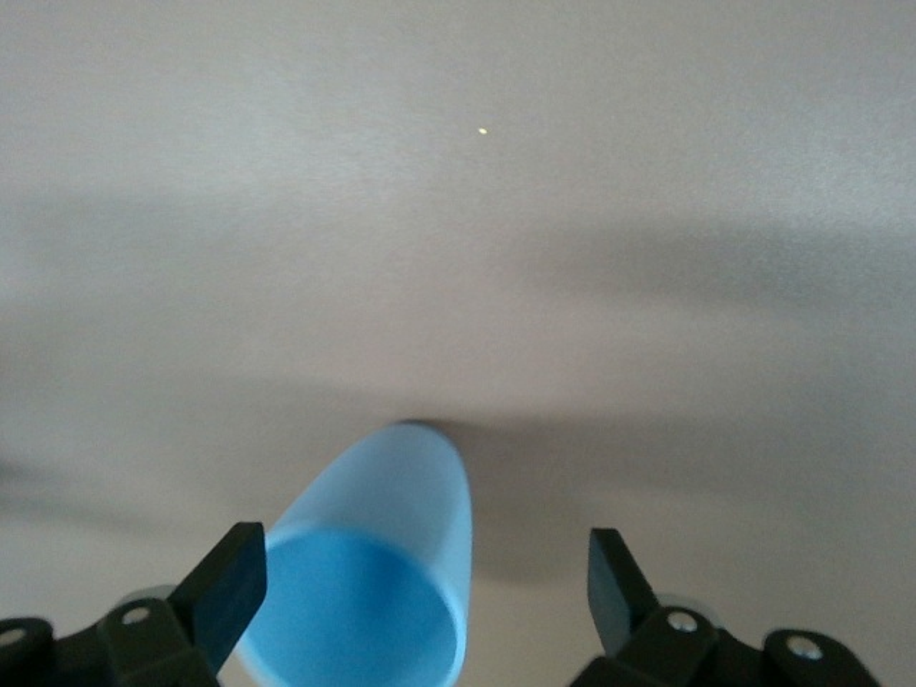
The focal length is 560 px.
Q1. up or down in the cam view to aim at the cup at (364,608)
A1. down

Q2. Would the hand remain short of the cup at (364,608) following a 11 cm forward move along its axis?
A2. no

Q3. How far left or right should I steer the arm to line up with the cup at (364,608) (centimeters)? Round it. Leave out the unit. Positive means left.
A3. 3

